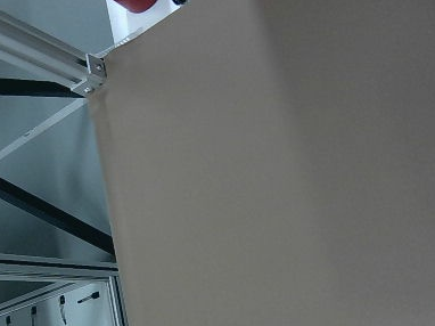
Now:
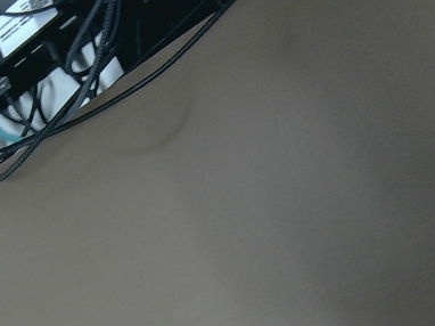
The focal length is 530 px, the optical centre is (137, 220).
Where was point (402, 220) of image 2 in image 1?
out of view
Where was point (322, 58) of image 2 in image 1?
out of view
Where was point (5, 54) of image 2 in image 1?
out of view
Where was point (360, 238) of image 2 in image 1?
out of view
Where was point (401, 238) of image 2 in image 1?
out of view
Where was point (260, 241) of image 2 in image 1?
out of view
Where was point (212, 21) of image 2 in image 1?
out of view
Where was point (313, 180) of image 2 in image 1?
out of view
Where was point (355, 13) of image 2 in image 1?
out of view
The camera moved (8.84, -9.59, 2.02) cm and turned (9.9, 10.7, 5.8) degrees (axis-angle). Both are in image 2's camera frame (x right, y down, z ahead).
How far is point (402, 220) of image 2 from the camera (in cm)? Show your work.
Same point in image 1: out of view, so can't triangulate
Depth by eye ~ 30.8 cm
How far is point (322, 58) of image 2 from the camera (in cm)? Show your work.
Same point in image 1: out of view, so can't triangulate
Depth by eye ~ 35.0 cm
